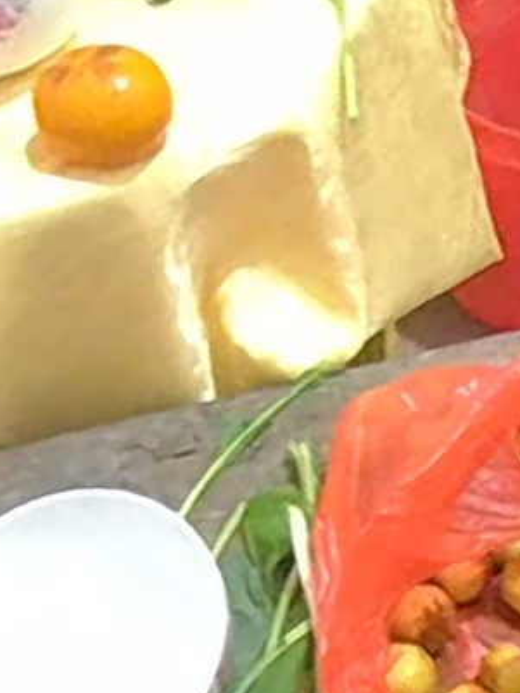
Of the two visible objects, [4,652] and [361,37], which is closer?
[4,652]

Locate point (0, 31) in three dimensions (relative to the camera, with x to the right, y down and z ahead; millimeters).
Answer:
(-121, -148, 561)

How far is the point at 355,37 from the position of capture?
0.618 metres

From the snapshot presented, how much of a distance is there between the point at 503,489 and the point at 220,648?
0.138 metres

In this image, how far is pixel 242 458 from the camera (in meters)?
0.590

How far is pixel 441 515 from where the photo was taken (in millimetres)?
462

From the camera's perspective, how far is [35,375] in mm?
589

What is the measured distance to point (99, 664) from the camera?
0.467 m

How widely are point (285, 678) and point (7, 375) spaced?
21.6 centimetres

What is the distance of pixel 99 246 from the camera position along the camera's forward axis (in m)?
0.552

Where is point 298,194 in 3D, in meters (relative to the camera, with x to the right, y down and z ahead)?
(0.021, -0.080, 0.610)

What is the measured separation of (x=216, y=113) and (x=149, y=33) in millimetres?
81

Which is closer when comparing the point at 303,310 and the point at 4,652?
the point at 4,652

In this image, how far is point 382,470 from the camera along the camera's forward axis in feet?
1.707

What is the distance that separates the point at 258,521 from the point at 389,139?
24.5 centimetres

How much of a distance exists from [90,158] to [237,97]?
0.083 m

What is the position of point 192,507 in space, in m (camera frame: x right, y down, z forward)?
(-0.033, 0.079, 0.569)

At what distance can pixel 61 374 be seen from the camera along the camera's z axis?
0.595 m

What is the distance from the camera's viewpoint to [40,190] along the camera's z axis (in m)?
0.541

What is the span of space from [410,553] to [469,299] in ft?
2.030

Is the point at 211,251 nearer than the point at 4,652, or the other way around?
the point at 4,652
